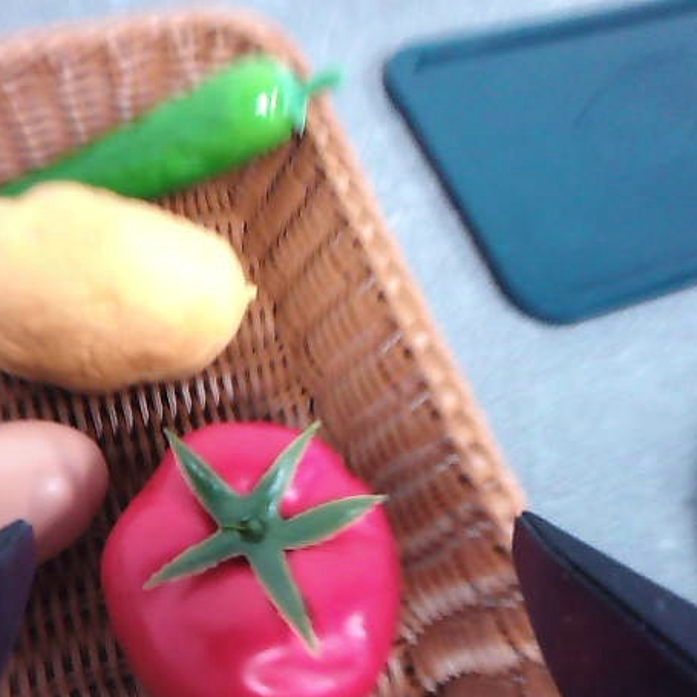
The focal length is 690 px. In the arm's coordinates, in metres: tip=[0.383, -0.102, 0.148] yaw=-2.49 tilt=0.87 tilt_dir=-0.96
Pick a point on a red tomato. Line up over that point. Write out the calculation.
Red tomato: pixel (251, 599)
Going straight down, the gripper lands at: (272, 586)
Offset right in the image ≈ -0.005 m
Offset up in the image ≈ -0.003 m
Image right, in the arm's axes = (cos(yaw), sin(yaw)) = (cos(-2.49), sin(-2.49)) = (-0.795, -0.606)
Image up, in the arm's axes = (-sin(yaw), cos(yaw)) = (0.606, -0.795)
Move = offset right · image right + offset up · image up = -0.005 · (-0.795, -0.606) + (-0.003) · (0.606, -0.795) = (0.002, 0.005) m
Target = tip + move = (0.383, -0.102) + (0.002, 0.005) = (0.385, -0.097) m
Distance to move = √(0.002² + 0.005²) = 0.005 m
Lined up before moving (within 0.02 m)? 0.005 < 0.02, so yes
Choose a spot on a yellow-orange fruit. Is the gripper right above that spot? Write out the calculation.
Yellow-orange fruit: pixel (91, 284)
Going straight down, the gripper lands at: (272, 586)
Offset right in the image ≈ -0.052 m
Offset up in the image ≈ 0.087 m
Image right, in the arm's axes = (cos(yaw), sin(yaw)) = (cos(-2.49), sin(-2.49)) = (-0.795, -0.606)
Image up, in the arm's axes = (-sin(yaw), cos(yaw)) = (0.606, -0.795)
Move = offset right · image right + offset up · image up = -0.052 · (-0.795, -0.606) + 0.087 · (0.606, -0.795) = (0.094, -0.038) m
Target = tip + move = (0.383, -0.102) + (0.094, -0.038) = (0.477, -0.140) m
Distance to move = √(0.094² + (-0.038)²) = 0.101 m
Lined up (within 0.02 m)? 0.101 ≥ 0.02, so no
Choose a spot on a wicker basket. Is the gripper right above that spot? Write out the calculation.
Wicker basket: pixel (389, 353)
Going straight down, the gripper lands at: (272, 586)
Offset right in the image ≈ 0.039 m
Offset up in the image ≈ 0.077 m
Image right, in the arm's axes = (cos(yaw), sin(yaw)) = (cos(-2.49), sin(-2.49)) = (-0.795, -0.606)
Image up, in the arm's axes = (-sin(yaw), cos(yaw)) = (0.606, -0.795)
Move = offset right · image right + offset up · image up = 0.039 · (-0.795, -0.606) + 0.077 · (0.606, -0.795) = (0.016, -0.085) m
Target = tip + move = (0.383, -0.102) + (0.016, -0.085) = (0.399, -0.187) m
Distance to move = √(0.016² + (-0.085)²) = 0.086 m
Lined up (within 0.02 m)? 0.086 ≥ 0.02, so no
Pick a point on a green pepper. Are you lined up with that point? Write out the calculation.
Green pepper: pixel (143, 152)
Going straight down, the gripper lands at: (272, 586)
Offset right in the image ≈ -0.044 m
Offset up in the image ≈ 0.153 m
Image right, in the arm's axes = (cos(yaw), sin(yaw)) = (cos(-2.49), sin(-2.49)) = (-0.795, -0.606)
Image up, in the arm's axes = (-sin(yaw), cos(yaw)) = (0.606, -0.795)
Move = offset right · image right + offset up · image up = -0.044 · (-0.795, -0.606) + 0.153 · (0.606, -0.795) = (0.128, -0.095) m
Target = tip + move = (0.383, -0.102) + (0.128, -0.095) = (0.511, -0.197) m
Distance to move = √(0.128² + (-0.095)²) = 0.159 m
Lined up (within 0.02 m)? 0.159 ≥ 0.02, so no
